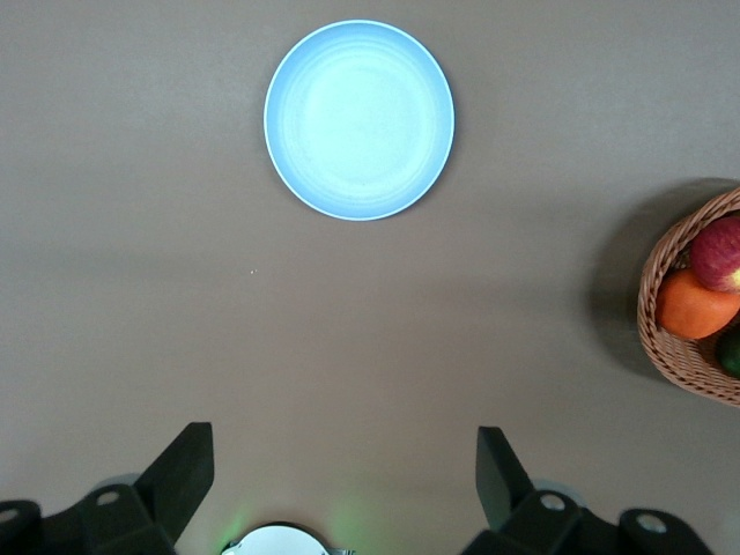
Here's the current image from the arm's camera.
With sorted(objs, key=lambda o: o.x), would the red apple appear before or after a detection at the image's centre column?
after
Where should a robot be, left or right of the red apple, to pull it away from the side edge of the picture it's nearest?
left
